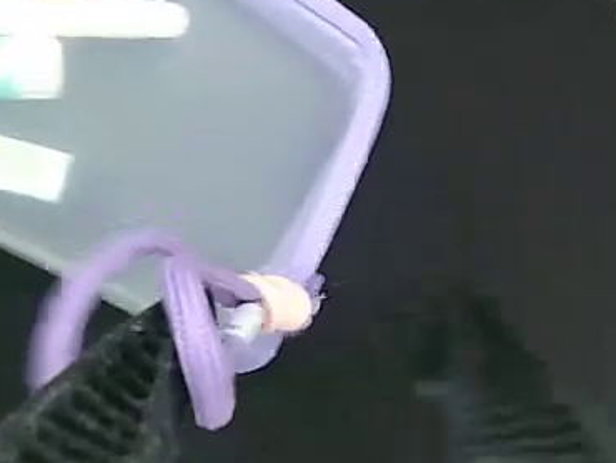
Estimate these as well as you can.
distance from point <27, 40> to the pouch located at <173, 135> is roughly 5.8 centimeters
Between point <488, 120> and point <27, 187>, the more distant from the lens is point <488, 120>.
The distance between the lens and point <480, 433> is 9.2 centimeters.
